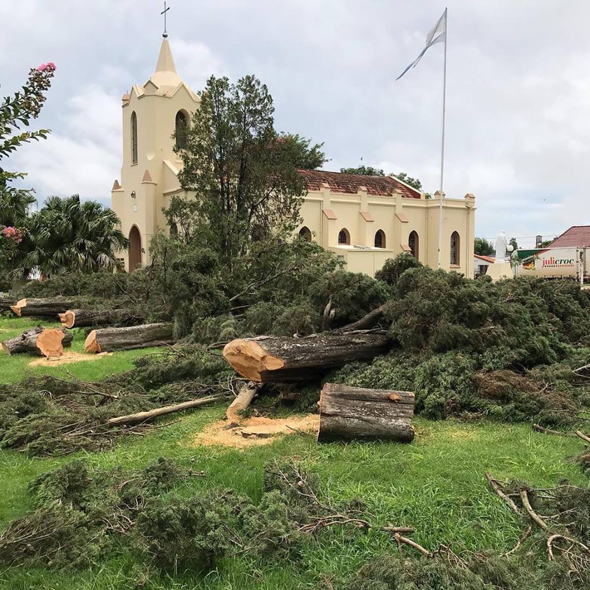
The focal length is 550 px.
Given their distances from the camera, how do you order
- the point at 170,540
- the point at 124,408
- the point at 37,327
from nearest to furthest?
the point at 170,540
the point at 124,408
the point at 37,327

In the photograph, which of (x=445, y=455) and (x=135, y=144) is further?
(x=135, y=144)

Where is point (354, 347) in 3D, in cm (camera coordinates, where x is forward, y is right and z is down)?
(754, 83, 72)

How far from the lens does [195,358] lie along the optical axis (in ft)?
26.5

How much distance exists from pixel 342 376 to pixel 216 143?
14.0 metres

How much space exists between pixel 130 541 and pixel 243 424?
3060 mm

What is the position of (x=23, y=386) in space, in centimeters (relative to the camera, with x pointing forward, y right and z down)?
(701, -347, 117)

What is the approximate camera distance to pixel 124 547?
344 centimetres

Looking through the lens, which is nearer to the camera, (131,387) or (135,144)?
(131,387)

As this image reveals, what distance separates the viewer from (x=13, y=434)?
5.62 metres

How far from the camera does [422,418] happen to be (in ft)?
21.0

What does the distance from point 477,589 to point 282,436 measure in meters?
3.27

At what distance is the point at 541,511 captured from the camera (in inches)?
147

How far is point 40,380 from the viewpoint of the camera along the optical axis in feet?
23.3

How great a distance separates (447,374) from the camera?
670 cm

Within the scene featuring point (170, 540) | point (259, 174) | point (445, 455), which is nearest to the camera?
point (170, 540)

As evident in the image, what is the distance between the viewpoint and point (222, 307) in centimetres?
1222

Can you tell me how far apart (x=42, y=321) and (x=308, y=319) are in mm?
11847

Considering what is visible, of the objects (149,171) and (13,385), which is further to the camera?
(149,171)

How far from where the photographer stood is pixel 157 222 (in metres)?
28.7

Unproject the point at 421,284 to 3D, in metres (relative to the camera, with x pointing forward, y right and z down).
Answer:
(7.89, 1.82, -0.15)

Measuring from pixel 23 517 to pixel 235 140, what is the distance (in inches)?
669

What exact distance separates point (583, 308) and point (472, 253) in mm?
29615
